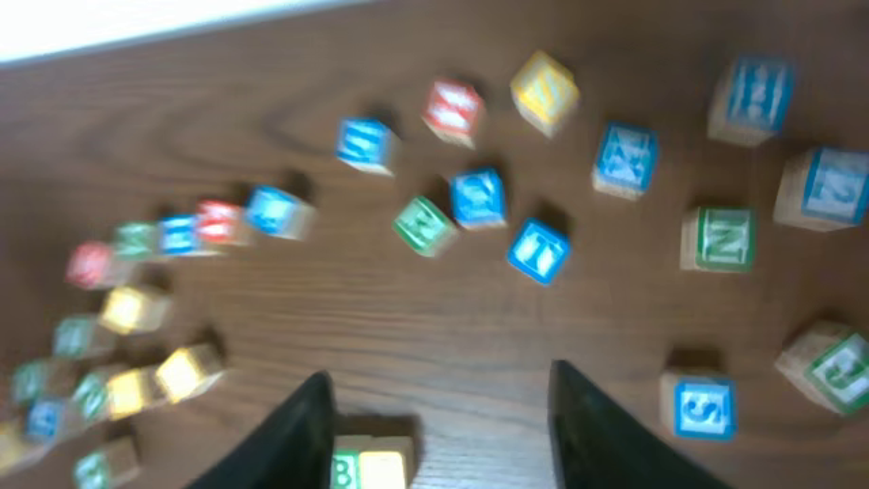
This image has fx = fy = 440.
(1) After a horizontal flip of the picture, would the yellow cube at x=545, y=88 sit further to the right or left than the block at x=755, y=86?
Solution: right
(2) If this photo were rotated 180 degrees, would the block at x=755, y=86 end up to the right or left of the blue-lettered cube at x=538, y=253?
Solution: left
(3) If the picture were flipped upside down, would the red-lettered cube at x=456, y=109 be above the blue-lettered cube at x=538, y=253?
Solution: no
